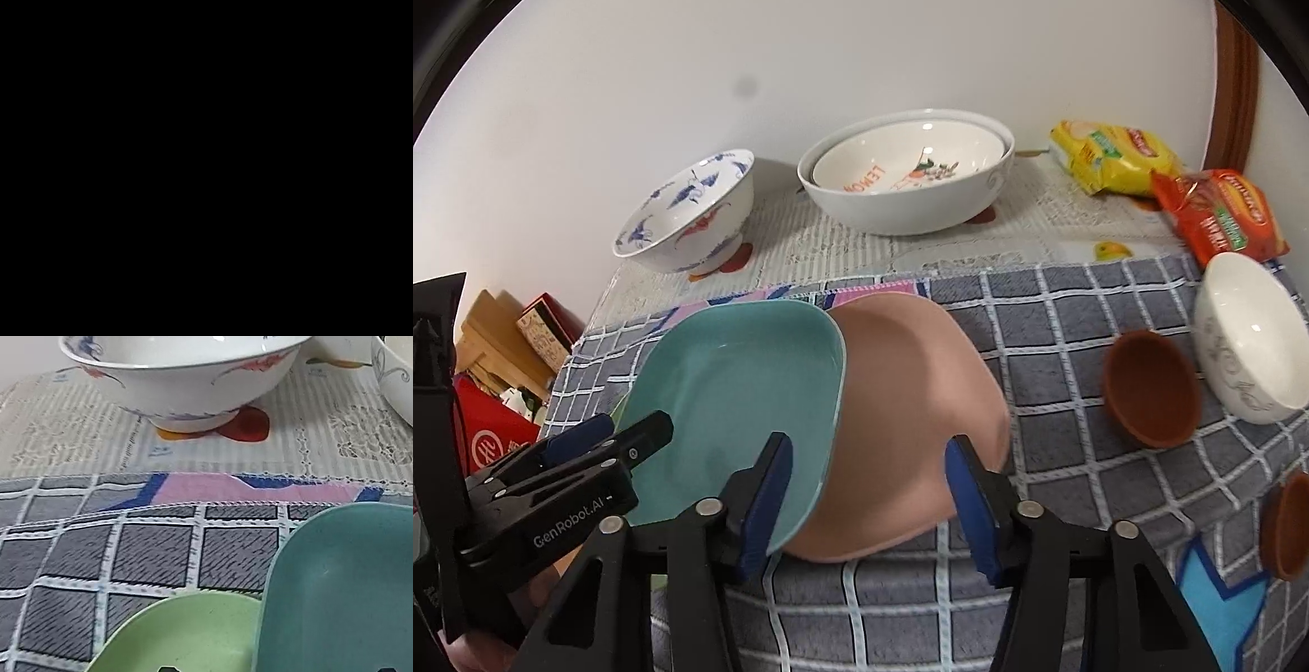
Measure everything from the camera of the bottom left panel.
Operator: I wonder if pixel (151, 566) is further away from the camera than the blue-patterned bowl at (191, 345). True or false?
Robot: False.
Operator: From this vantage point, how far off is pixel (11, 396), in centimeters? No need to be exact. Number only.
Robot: 35
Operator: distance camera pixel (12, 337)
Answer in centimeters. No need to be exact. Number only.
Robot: 35
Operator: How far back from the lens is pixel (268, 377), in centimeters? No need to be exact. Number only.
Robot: 23
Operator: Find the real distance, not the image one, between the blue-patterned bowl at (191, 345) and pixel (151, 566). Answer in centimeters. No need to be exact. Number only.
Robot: 22
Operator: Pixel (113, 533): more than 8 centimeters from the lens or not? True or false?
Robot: True.
